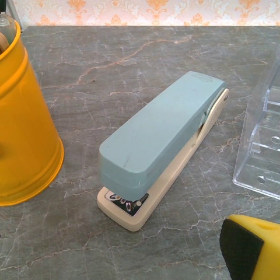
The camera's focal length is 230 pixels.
how far ahead along the gripper direction is the blue-grey stapler near x=162, y=140
[m] Leave out the unit.
Answer: 0.055
What side-to-side motion aligns the claw with the blue-grey stapler near x=162, y=140? [m]
Answer: 0.031 right
